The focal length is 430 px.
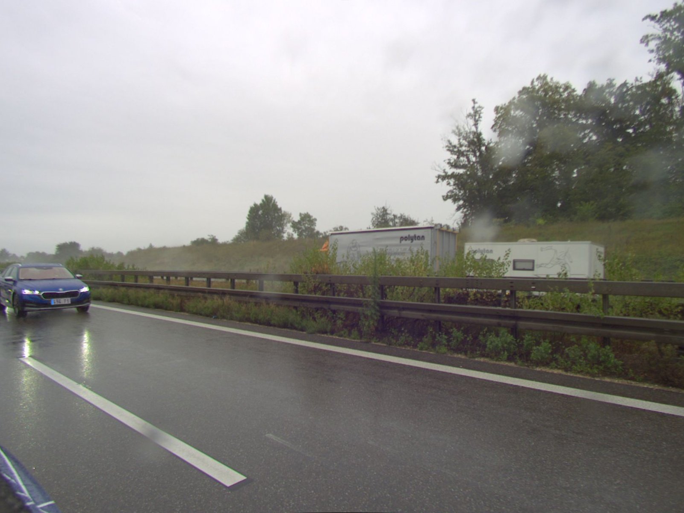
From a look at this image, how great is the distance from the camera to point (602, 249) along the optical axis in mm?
16830

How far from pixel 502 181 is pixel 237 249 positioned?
38761 millimetres

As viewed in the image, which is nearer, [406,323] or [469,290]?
[469,290]

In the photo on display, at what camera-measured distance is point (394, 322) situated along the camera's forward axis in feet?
27.5

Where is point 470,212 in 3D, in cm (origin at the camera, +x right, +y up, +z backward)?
(1547, 513, -5096)

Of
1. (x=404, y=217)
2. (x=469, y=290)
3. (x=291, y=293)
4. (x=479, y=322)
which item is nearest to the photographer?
(x=479, y=322)

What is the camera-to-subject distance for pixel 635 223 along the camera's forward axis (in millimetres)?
31924

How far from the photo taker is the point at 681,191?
3745 centimetres

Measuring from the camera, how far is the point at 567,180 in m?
44.9

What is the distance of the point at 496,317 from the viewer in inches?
262

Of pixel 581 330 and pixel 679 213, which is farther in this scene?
pixel 679 213

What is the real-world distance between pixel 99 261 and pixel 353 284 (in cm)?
1541

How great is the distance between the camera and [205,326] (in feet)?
32.8

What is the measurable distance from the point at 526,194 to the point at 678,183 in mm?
15142

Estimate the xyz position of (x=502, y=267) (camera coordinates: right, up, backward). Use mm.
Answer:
(3244, -220, -8584)

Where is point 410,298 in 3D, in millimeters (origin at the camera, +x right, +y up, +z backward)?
(1346, -796, -8364)

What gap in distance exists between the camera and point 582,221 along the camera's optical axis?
3594cm

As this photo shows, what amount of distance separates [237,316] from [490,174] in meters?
44.0

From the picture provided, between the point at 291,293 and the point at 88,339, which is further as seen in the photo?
the point at 291,293

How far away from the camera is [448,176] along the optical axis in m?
53.4

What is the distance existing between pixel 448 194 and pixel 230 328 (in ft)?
154

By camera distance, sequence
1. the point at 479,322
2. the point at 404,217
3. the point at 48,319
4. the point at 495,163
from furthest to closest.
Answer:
the point at 404,217 > the point at 495,163 > the point at 48,319 > the point at 479,322

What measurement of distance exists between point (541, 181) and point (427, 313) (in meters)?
45.6
